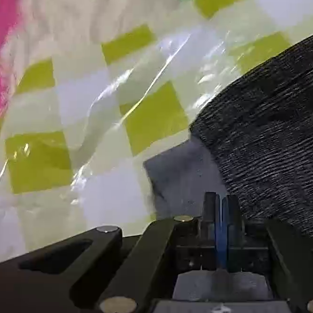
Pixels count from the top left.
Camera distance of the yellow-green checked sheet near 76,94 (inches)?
13.3 inches.
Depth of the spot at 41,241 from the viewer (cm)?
27.1 centimetres.
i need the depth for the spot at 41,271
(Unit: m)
0.083 metres.
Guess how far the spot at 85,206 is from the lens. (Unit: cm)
28.3 centimetres.
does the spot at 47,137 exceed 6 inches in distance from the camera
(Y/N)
Y.
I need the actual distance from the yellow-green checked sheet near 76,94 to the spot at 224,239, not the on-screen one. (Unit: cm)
26.4 centimetres.
